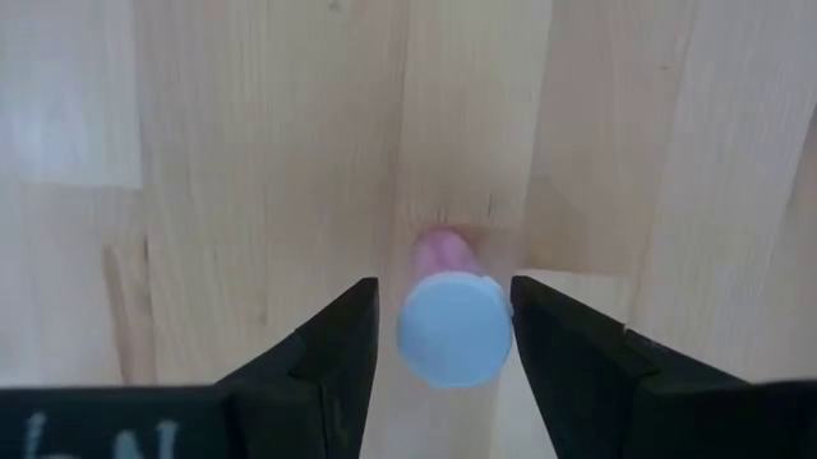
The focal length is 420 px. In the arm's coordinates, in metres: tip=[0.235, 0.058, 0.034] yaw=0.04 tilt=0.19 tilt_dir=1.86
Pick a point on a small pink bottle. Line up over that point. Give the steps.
Small pink bottle: pixel (447, 324)
Spot straight below the gripper: (446, 298)
Offset right in the picture ≈ -0.001 m
Offset up in the picture ≈ -0.001 m
Picture right, in the arm's axes = (cos(yaw), sin(yaw)) = (cos(0.04), sin(0.04)) = (0.999, 0.040)
Picture up, in the arm's axes = (-sin(yaw), cos(yaw)) = (-0.040, 0.999)
Move = offset right × picture right + offset up × picture up = -0.001 × (0.999, 0.040) + (-0.001) × (-0.040, 0.999) = (-0.001, -0.001) m
Goal = tip + move = (0.235, 0.058) + (-0.001, -0.001) = (0.234, 0.057) m
Length of the move = √((-0.001)² + (-0.001)²) = 0.001 m
Lined up to begin with (within 0.02 m)? 0.001 < 0.02, so yes
